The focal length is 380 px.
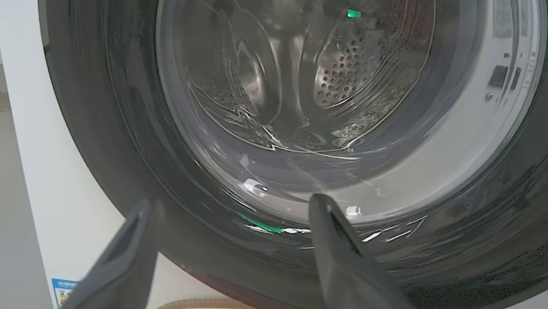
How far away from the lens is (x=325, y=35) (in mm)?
363

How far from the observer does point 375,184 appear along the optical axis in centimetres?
42.2

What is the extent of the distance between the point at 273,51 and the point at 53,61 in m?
0.194

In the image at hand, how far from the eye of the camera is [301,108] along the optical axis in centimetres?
40.1

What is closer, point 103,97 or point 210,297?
point 103,97

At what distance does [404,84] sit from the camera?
393mm

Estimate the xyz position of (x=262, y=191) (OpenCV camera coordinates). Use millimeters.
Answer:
(-12, 38, 397)

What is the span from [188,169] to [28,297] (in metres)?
0.404

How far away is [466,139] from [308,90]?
16.5 cm

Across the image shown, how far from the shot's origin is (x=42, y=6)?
277 millimetres

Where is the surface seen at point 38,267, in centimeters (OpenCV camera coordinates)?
(-38.9, 18.8, 61.1)

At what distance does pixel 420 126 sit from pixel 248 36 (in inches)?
7.82

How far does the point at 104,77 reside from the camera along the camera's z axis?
0.319m

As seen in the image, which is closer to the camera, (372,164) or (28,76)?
(28,76)

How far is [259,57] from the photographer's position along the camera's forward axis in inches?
14.55

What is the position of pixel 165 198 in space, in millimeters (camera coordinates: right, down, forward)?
(-107, 44, 374)

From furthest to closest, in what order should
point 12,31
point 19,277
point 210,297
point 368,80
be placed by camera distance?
point 19,277 > point 210,297 > point 368,80 > point 12,31

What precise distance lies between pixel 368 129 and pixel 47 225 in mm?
372

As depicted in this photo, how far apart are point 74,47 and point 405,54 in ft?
0.983

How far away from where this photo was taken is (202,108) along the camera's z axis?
373mm

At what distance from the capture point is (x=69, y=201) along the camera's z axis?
40.1 centimetres

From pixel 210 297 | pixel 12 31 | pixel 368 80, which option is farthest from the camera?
pixel 210 297

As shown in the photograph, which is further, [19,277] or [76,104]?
[19,277]
